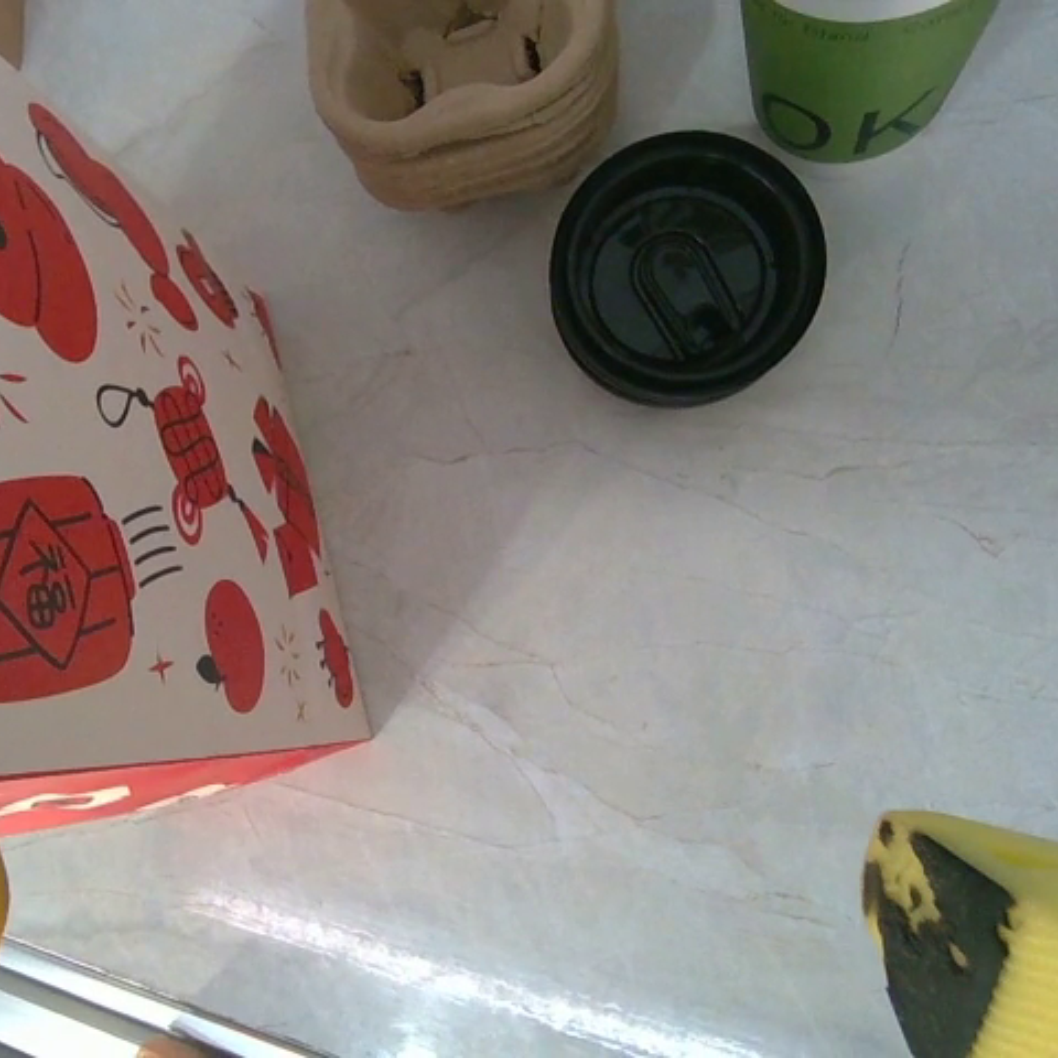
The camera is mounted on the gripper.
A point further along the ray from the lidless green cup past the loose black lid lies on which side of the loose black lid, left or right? Left.
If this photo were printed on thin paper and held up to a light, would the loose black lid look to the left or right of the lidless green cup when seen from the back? Right.
